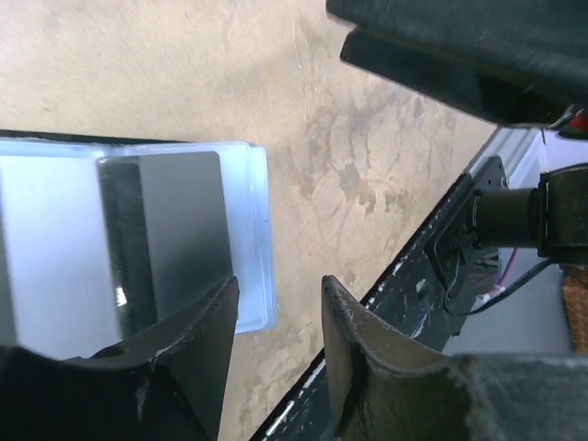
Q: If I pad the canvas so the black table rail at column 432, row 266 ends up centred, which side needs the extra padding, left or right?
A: right
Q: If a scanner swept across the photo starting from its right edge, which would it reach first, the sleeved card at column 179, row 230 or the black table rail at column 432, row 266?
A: the black table rail
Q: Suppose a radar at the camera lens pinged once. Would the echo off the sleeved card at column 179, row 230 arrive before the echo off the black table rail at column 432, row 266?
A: yes
